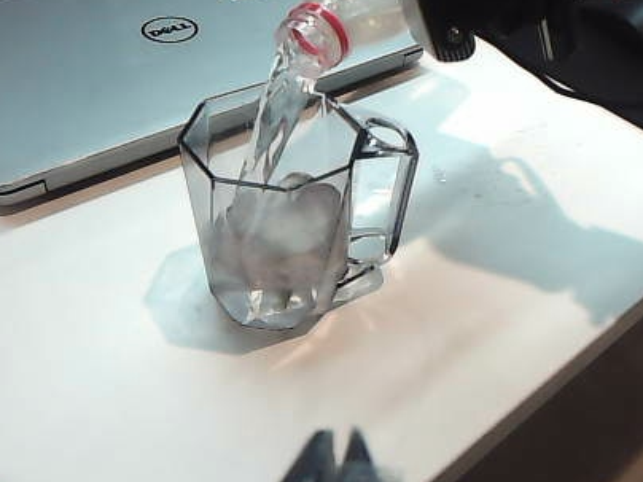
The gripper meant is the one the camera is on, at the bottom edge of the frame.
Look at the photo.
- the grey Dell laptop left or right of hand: left
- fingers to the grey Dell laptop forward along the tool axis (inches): 14.7
